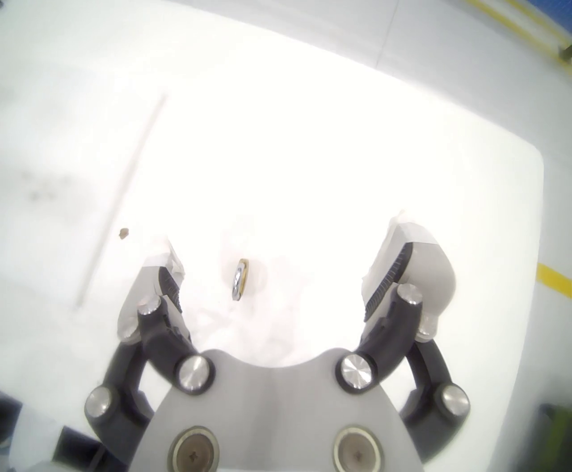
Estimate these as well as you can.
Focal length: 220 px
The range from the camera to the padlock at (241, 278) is 0.25 m.
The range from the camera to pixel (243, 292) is 0.26 m.
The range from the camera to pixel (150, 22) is 0.30 m.
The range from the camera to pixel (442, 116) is 0.32 m.
